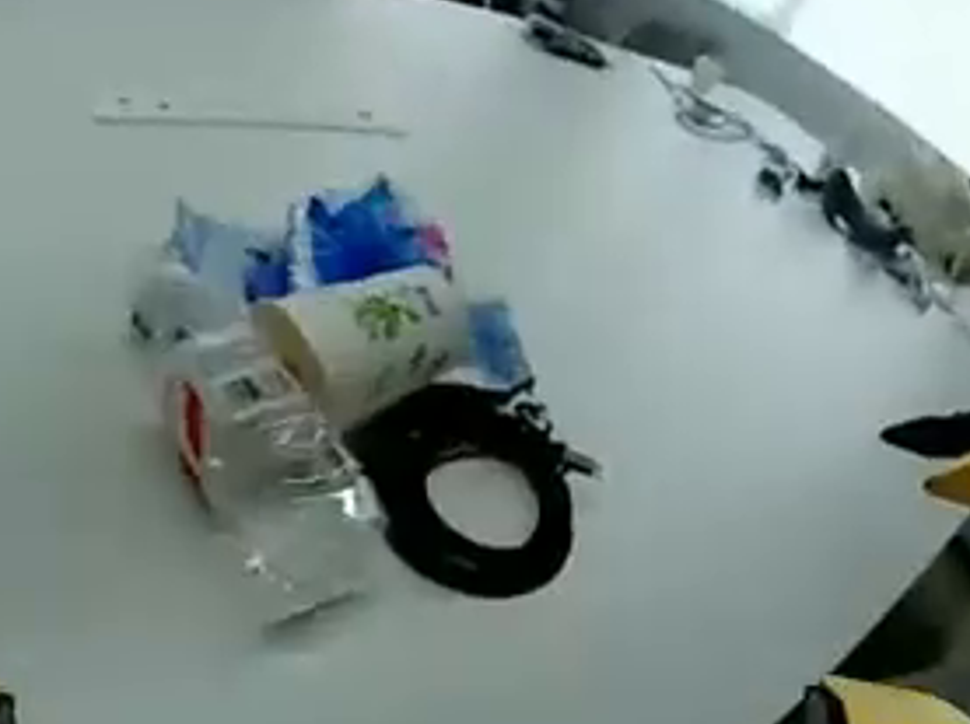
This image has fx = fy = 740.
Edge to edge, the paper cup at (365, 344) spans 53 millimetres.
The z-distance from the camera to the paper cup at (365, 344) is 310 millimetres.
